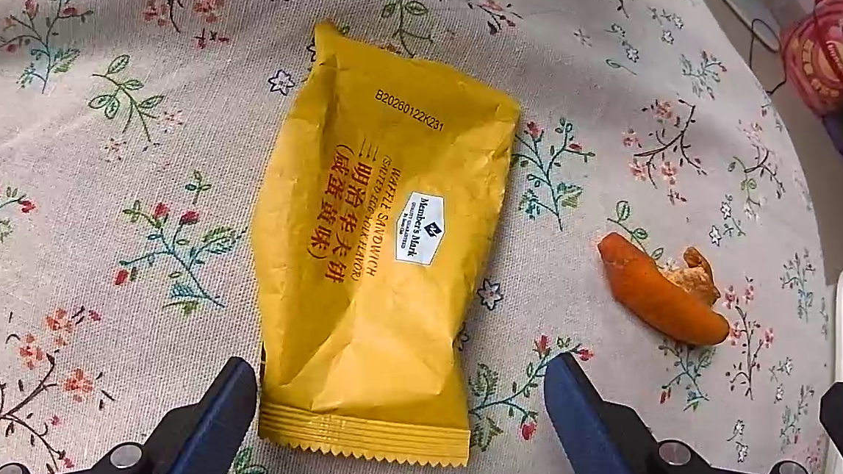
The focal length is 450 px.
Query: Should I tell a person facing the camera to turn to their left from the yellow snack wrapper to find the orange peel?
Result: yes
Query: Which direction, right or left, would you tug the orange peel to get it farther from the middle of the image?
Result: right
